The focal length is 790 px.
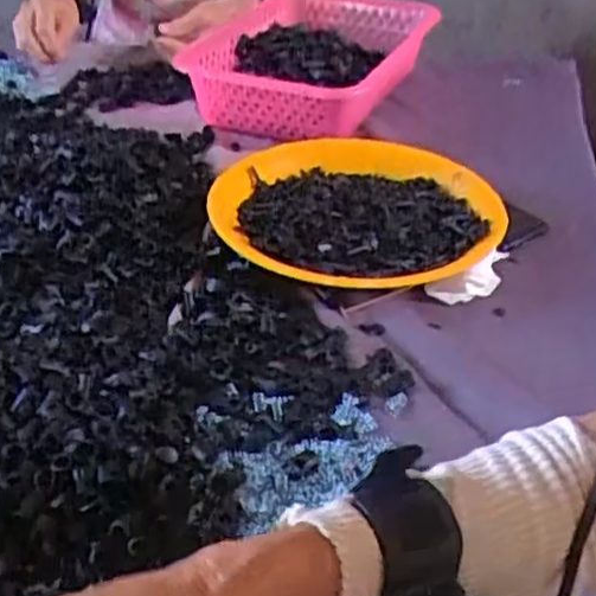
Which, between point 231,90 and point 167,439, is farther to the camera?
point 231,90

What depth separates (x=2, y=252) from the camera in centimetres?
61.2

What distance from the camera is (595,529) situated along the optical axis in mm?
329

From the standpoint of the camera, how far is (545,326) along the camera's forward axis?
1.971ft

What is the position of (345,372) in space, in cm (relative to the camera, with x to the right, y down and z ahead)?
(3.3, 5.2, 54.7)

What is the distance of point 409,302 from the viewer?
23.79 inches

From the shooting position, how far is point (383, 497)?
30.4 centimetres

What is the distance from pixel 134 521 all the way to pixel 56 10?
0.78 m

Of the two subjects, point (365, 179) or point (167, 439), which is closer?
point (167, 439)

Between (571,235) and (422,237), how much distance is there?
134mm

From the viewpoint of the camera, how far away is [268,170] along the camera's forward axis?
73.5 centimetres

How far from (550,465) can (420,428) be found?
0.17m

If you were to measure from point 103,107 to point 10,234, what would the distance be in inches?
12.76

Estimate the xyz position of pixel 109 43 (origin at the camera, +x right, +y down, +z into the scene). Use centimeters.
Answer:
(-27.3, -36.7, 117.0)

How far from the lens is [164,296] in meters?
0.62

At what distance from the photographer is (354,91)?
0.81 meters

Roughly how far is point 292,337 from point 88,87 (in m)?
0.52

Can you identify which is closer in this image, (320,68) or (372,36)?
(320,68)

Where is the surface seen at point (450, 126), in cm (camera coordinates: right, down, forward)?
(17.2, -19.2, 90.9)

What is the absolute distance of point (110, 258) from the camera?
634 mm

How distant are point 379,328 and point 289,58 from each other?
1.376ft

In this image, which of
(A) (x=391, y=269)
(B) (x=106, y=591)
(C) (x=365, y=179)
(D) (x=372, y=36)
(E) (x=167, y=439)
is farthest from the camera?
(D) (x=372, y=36)

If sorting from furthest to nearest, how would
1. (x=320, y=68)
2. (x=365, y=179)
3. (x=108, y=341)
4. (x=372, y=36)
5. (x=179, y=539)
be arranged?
(x=372, y=36) > (x=320, y=68) > (x=365, y=179) > (x=108, y=341) > (x=179, y=539)
